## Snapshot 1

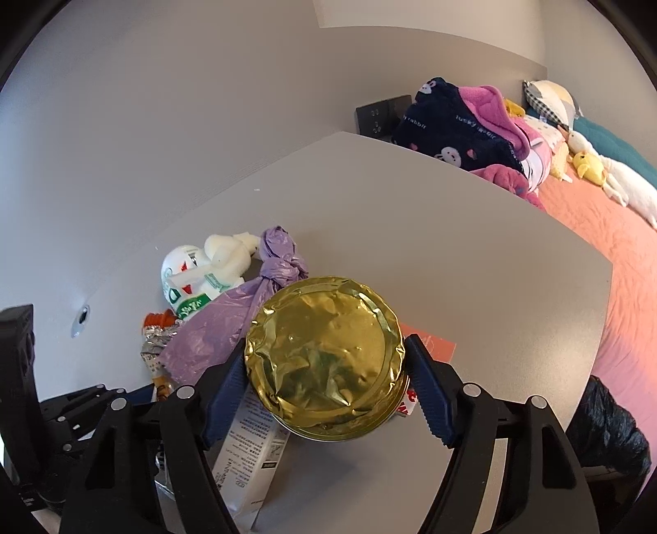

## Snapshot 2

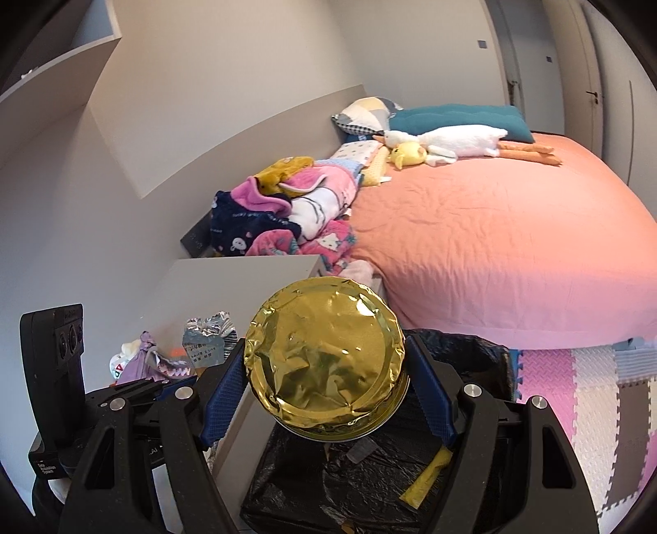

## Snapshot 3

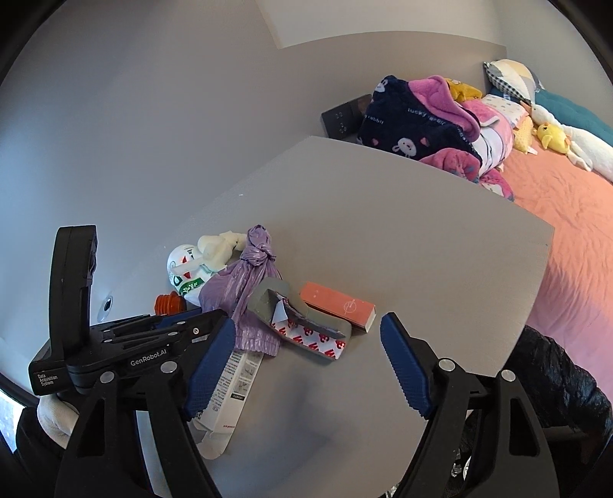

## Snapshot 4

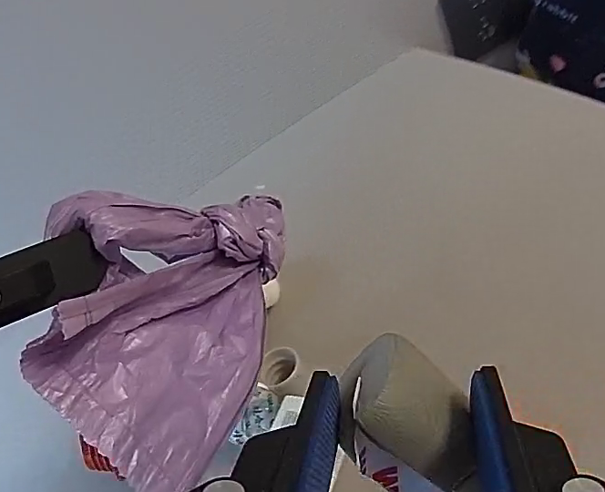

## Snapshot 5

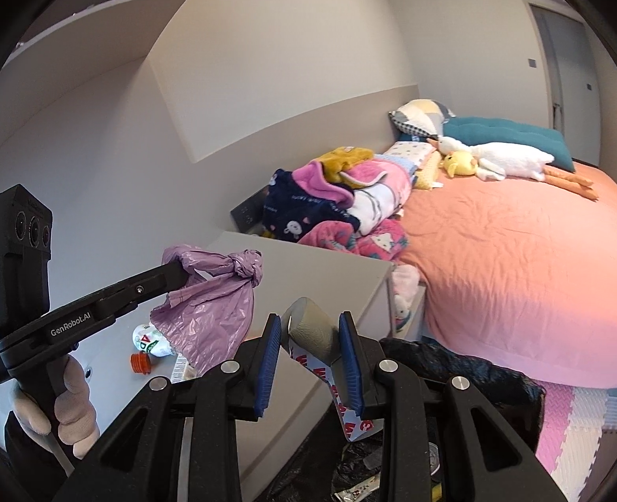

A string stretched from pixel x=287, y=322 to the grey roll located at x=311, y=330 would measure 15 mm.
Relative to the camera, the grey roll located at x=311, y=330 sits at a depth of 109 mm.
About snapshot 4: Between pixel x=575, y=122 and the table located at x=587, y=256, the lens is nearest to the table located at x=587, y=256.
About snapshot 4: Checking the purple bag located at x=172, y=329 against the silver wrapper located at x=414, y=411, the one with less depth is the silver wrapper.
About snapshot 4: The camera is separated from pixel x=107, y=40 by 410 mm.
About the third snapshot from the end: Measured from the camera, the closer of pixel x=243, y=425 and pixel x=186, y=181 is pixel x=243, y=425.
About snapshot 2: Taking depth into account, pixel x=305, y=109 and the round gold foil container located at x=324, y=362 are 1510 mm apart.
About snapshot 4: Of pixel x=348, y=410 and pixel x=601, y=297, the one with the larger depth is pixel x=601, y=297.
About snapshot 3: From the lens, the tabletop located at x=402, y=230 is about 237 mm away.
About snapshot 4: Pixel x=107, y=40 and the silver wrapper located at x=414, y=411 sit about 403 mm from each other.
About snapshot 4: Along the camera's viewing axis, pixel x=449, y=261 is 312 mm out.
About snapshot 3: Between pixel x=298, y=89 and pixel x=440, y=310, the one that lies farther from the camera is pixel x=298, y=89.
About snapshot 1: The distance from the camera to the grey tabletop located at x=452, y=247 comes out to 208 mm.
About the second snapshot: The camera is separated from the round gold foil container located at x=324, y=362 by 93 mm.
